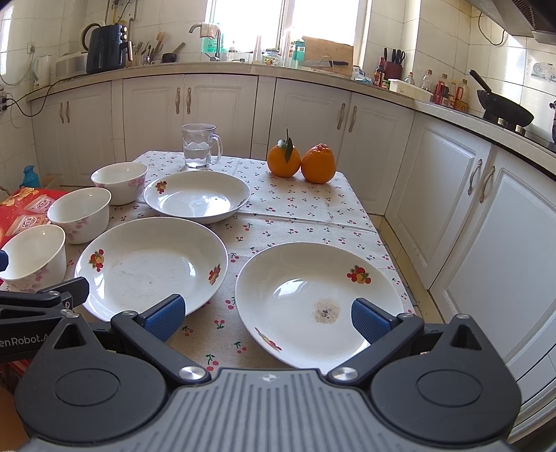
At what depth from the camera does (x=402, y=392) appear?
0.045 meters

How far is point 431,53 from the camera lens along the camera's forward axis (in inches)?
42.06

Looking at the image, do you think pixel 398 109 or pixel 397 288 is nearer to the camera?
pixel 397 288

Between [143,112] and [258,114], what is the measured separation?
24.96 inches

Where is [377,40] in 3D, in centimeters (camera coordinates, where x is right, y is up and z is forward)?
(74.8, 136.2, 127.5)

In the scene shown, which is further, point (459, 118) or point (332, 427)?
point (459, 118)

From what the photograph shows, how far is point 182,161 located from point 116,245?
0.378 metres

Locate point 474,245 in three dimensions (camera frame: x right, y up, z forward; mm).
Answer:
(736, -22, 711)

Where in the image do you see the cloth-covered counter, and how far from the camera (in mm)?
[295, 205], 487 mm

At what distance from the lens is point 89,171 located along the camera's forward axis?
1.359 m

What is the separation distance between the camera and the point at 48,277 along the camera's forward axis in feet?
0.680

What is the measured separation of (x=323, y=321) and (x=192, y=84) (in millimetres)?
1279

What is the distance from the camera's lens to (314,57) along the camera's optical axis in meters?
1.324

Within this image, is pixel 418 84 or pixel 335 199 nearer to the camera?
pixel 335 199

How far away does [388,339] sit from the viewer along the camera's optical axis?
70 millimetres

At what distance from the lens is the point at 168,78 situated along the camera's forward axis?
3.501ft

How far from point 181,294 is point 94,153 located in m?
1.548

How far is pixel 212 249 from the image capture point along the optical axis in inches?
12.14
